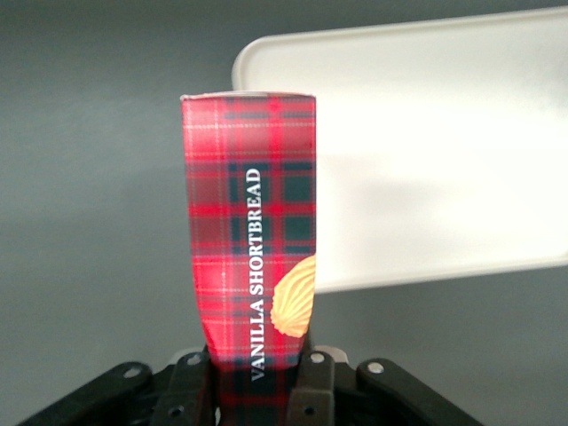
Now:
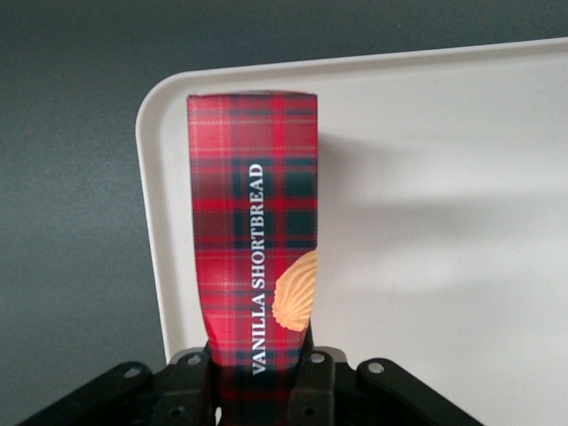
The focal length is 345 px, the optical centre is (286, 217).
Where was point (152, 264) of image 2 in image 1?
hidden
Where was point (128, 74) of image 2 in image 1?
[229, 35]
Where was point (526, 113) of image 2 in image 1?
[469, 59]
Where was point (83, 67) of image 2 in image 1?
[202, 30]
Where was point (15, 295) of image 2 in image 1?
[162, 174]
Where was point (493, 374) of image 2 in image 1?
[444, 221]
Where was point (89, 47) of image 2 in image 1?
[205, 18]
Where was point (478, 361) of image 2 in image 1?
[436, 213]
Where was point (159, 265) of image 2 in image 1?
hidden
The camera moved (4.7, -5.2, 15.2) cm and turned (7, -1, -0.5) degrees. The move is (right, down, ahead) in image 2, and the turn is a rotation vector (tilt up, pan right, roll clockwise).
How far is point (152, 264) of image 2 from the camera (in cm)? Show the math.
In image 1: hidden, so can't triangulate
Depth by eye ≈ 21.7 cm
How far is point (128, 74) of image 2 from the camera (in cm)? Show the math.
In image 1: (229, 35)
Lens distortion: small
With the camera's turn undone = (229, 35) rotated by (-7, 1, 0.5) degrees = (239, 86)
Disparity in x = 239 - 128 = 111 px
Pixels from centre = 239 - 286 = -47 px
Depth = (focal length × move right - pixels from centre × move ahead) / disparity = (345 × 4.7 - (-47) × 15.2) / 111 = (1621.5 - (-714.4)) / 111 = 2335.9 / 111 = 21.0 cm
